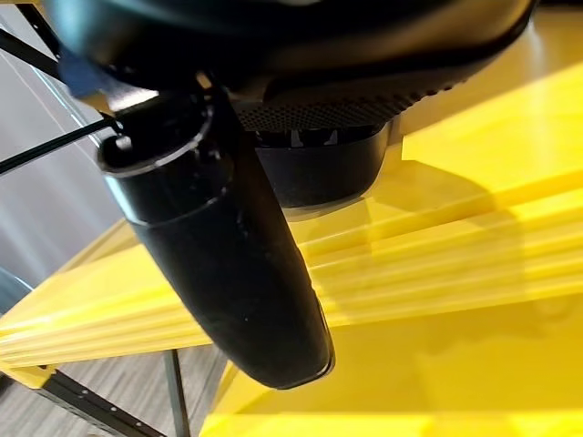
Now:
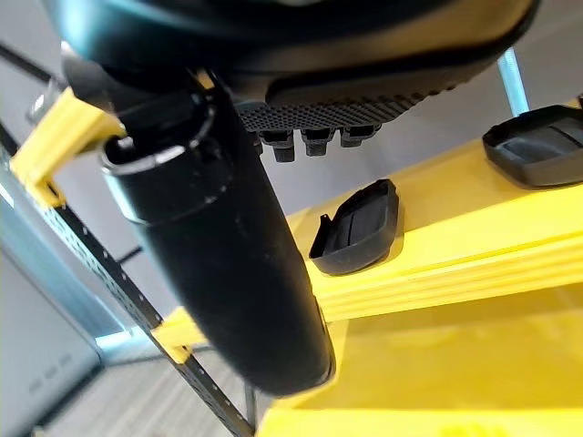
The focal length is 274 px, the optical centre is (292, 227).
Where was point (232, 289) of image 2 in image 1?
on the gripper
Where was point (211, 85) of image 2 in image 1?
on the gripper
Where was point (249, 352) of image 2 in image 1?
on the gripper
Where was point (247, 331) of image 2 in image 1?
on the gripper
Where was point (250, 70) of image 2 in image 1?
on the gripper
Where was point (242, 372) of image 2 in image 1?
on the gripper
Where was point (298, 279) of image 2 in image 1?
on the gripper
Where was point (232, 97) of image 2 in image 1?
on the gripper
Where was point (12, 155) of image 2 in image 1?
out of view
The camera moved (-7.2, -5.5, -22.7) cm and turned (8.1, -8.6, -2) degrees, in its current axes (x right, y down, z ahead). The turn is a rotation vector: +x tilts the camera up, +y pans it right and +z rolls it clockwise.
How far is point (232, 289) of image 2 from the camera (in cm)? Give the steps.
In image 1: it moves with the camera, so can't triangulate
Estimated depth ≈ 6.5 cm
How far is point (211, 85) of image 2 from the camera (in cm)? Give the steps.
In image 1: it moves with the camera, so can't triangulate
Estimated depth ≈ 5.6 cm
